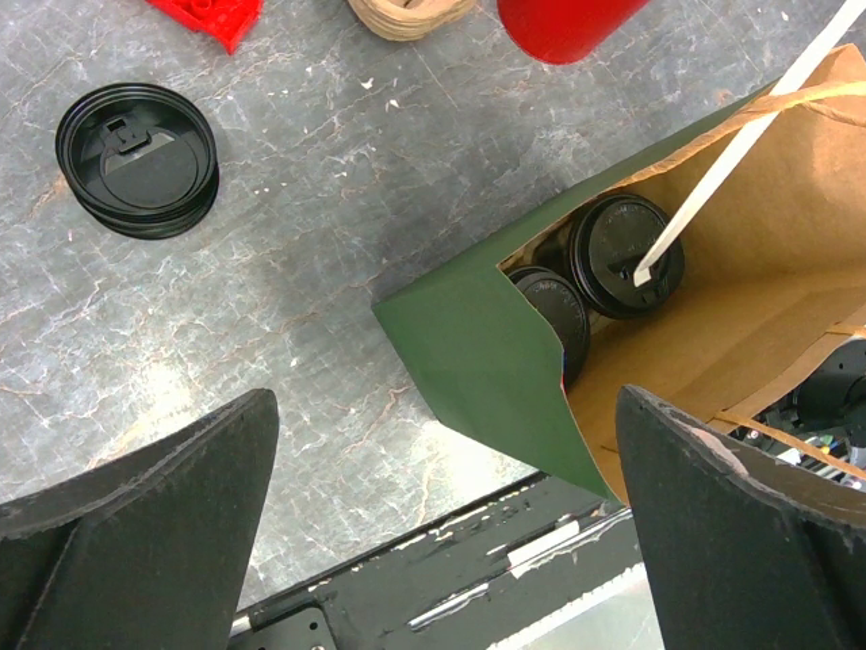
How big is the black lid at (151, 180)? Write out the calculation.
Physical size ≈ 10.1 cm
Edges: (104, 87), (178, 234)
Apparent size = √((178 − 104)² + (234 − 87)²) = 165 px
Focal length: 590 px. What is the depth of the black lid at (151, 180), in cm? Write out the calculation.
Distance = focal length × physical size ÷ apparent size = 590 × 10.1 ÷ 165 = 36.1 cm
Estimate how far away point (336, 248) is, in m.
0.457
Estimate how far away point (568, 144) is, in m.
0.521
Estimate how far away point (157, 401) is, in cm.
41.7
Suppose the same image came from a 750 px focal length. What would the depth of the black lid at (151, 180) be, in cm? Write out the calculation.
Distance = focal length × physical size ÷ apparent size = 750 × 10.1 ÷ 165 = 45.9 cm
